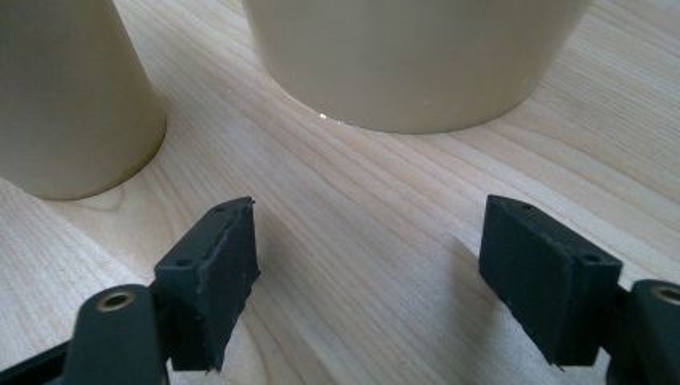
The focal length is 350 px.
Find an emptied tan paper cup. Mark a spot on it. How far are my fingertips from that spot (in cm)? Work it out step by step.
Where the fingertips would meet: pixel (366, 212), depth ≈ 11.2 cm
Emptied tan paper cup: pixel (403, 66), depth ≈ 10.6 cm
Ahead = object depth - fingertip depth = 10.6 - 11.2 = -0.6 cm
Right of the fingertips ≈ 1.1 cm
Down from the fingertips ≈ -4.5 cm
Total distance = sqrt(ahead^2 + right^2 + down^2) = sqrt((-0.6)^2 + 1.1^2 + (-4.5)^2) = 4.7 cm
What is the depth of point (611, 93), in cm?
14.3
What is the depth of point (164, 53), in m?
0.15
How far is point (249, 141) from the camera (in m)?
0.13
